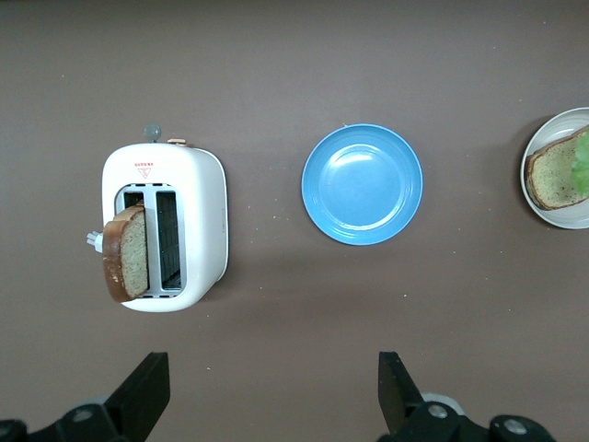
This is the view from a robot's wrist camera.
Operator: Is the toaster less or more of a hazard to an arm working on the right side of the view than to one on the left?
Robot: less
Operator: Suppose the toaster is slid to the left in the camera's view while the gripper stays still. Relative to the gripper, is the toaster moving toward it or away from it?
Robot: away from it
